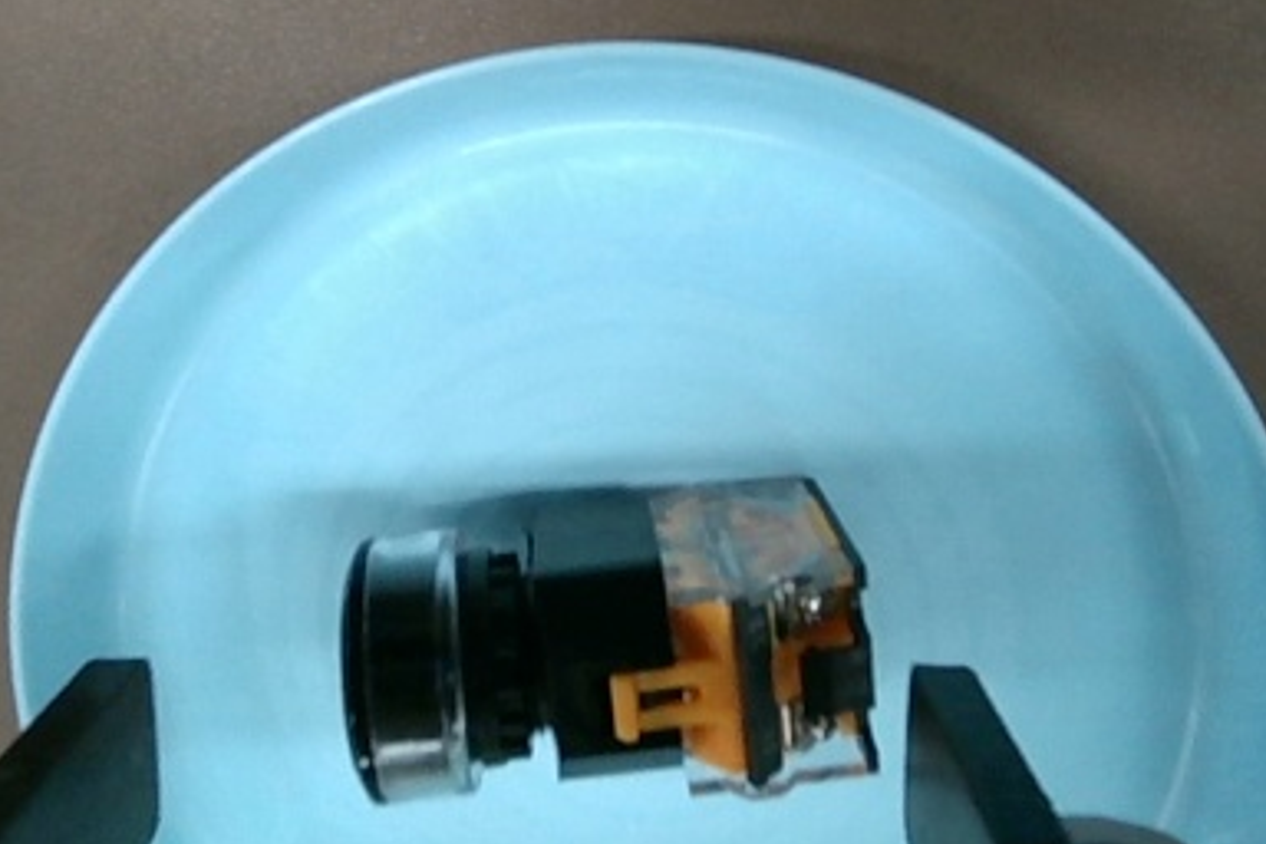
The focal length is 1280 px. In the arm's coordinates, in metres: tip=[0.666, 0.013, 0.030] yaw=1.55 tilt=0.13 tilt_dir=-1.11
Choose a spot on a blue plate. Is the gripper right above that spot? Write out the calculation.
Blue plate: at (581, 262)
Going straight down, the gripper lands at: (530, 734)
Error right in the picture ≈ 0.005 m
Error up in the picture ≈ 0.058 m
Picture right, in the arm's axes = (cos(yaw), sin(yaw)) = (cos(1.55), sin(1.55)) = (0.021, 1.000)
Picture up, in the arm's axes = (-sin(yaw), cos(yaw)) = (-1.000, 0.021)
Move = error right × picture right + error up × picture up = 0.005 × (0.021, 1.000) + 0.058 × (-1.000, 0.021) = (-0.058, 0.006) m
Goal = tip + move = (0.666, 0.013) + (-0.058, 0.006) = (0.608, 0.019) m
Length of the move = √((-0.058)² + 0.006²) = 0.058 m
Lined up (within 0.02 m)? 0.058 ≥ 0.02, so no
